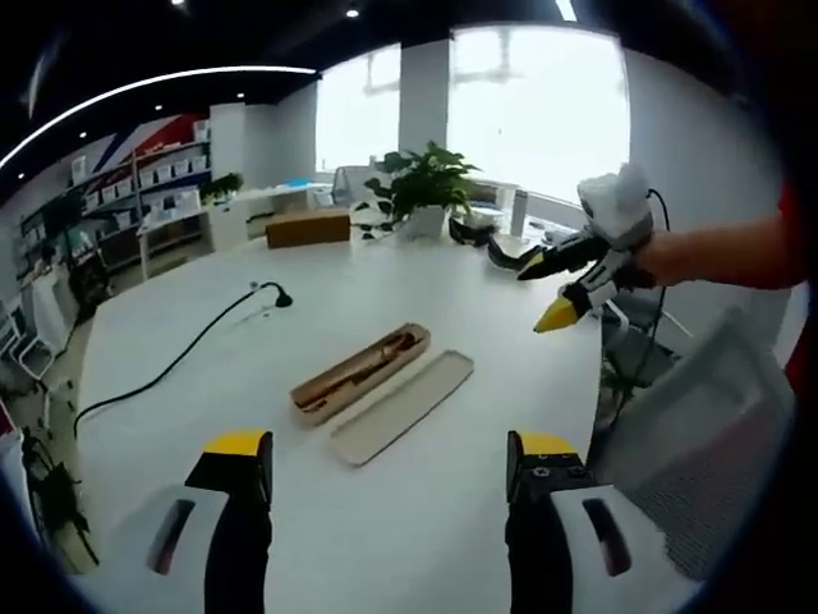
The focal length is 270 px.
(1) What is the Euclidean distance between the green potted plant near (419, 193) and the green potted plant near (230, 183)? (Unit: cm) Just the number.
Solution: 296.6
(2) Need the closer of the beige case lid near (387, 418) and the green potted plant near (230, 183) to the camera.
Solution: beige case lid
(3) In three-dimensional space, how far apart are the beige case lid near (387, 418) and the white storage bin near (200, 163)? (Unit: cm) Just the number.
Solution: 583.6
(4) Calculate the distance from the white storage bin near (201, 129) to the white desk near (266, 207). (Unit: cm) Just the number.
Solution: 238.7
